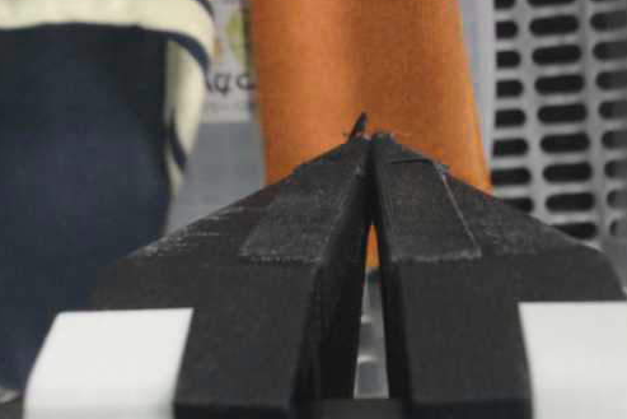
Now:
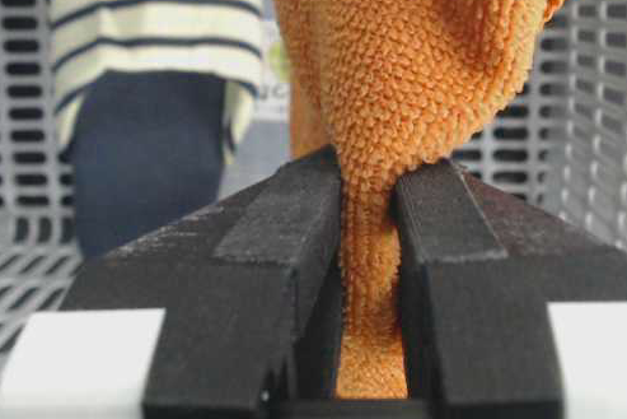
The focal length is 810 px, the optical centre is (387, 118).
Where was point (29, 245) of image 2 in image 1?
out of view
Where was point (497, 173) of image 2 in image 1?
[554, 197]
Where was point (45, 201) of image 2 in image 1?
out of view
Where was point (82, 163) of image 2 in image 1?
out of view
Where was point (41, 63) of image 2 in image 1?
out of view
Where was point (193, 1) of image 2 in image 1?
out of view
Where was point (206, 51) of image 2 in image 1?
out of view
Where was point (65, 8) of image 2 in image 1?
out of view
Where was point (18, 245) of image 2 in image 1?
out of view
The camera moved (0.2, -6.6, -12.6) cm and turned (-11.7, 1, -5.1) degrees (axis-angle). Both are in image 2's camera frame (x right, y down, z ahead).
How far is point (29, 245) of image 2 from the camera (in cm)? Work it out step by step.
Same point in image 1: out of view, so can't triangulate
Depth ≈ 48.3 cm
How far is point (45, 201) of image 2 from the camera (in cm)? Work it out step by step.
Same point in image 1: out of view, so can't triangulate
Depth ≈ 50.5 cm
